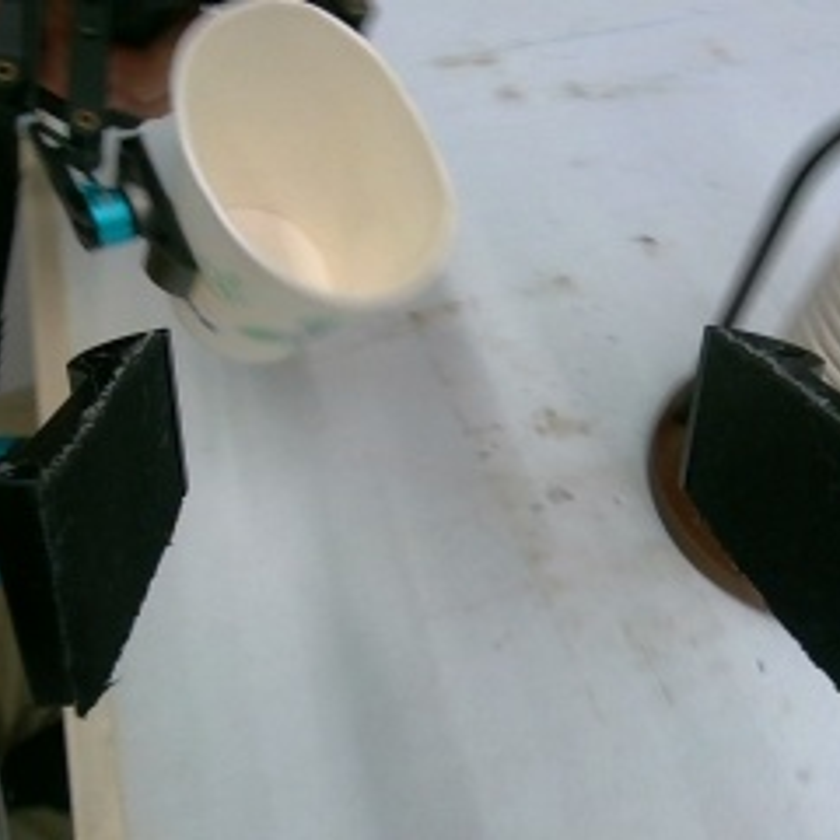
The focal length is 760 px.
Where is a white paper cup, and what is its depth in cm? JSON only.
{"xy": [299, 166], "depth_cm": 21.1}
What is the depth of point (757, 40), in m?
0.45
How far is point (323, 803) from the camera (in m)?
0.22
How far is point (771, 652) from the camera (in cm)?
24.1
